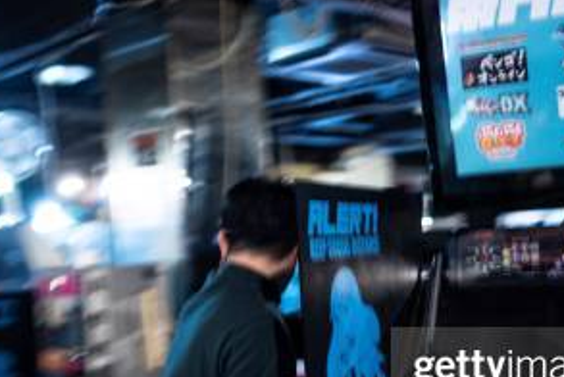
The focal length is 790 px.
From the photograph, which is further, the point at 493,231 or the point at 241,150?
the point at 241,150

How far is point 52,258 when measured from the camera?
4483 mm

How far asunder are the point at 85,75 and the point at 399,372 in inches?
189

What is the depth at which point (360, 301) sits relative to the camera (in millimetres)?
2052

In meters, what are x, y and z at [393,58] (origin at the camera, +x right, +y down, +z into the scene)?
(0.77, -0.89, 5.55)

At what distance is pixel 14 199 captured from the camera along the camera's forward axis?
310 inches

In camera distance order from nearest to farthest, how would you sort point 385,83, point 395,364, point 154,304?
1. point 395,364
2. point 154,304
3. point 385,83

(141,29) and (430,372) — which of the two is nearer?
(430,372)

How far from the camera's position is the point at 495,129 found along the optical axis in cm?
232

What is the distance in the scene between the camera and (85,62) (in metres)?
6.16

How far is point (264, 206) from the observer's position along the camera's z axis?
7.76 ft

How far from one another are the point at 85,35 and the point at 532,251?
3.18m

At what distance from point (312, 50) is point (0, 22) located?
1.88 metres

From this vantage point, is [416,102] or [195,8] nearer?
[195,8]

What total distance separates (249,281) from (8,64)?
3743 millimetres

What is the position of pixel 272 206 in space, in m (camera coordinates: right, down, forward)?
(-0.03, 0.06, 2.36)

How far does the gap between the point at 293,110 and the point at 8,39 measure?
3737 mm

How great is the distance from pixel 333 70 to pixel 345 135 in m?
4.66

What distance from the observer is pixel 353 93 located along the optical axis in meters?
7.25

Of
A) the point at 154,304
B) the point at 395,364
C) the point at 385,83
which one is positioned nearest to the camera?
the point at 395,364

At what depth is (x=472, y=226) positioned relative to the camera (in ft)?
8.11

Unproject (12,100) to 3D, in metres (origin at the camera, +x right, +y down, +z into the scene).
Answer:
(-2.79, -0.90, 8.35)

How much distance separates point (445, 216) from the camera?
2.53 meters
